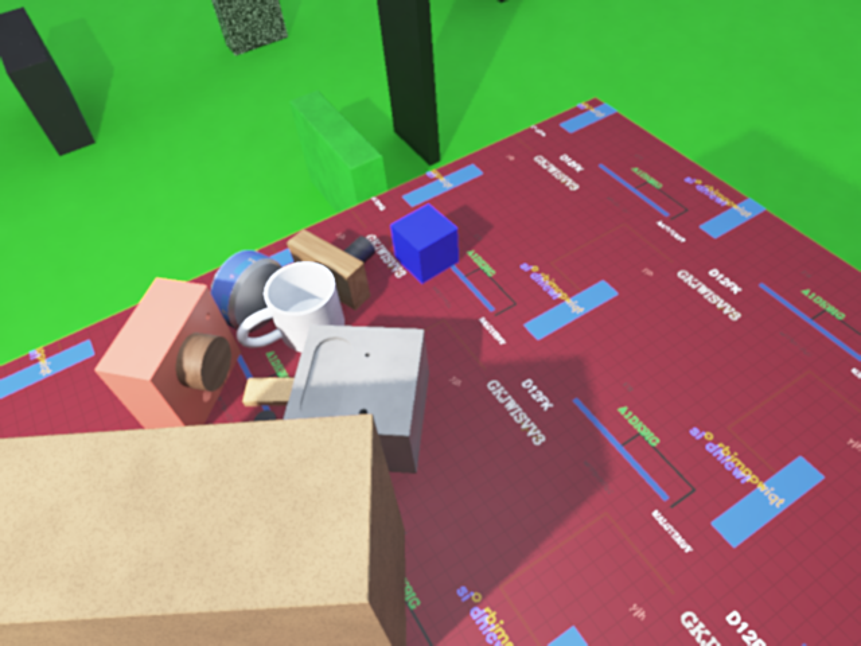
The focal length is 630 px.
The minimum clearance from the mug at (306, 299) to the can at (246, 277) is 0.8 cm.
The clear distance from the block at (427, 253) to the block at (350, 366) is 12.1 cm.
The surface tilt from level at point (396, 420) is 0°.
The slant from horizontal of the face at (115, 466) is 0°.
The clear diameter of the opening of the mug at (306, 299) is 6.7 cm.
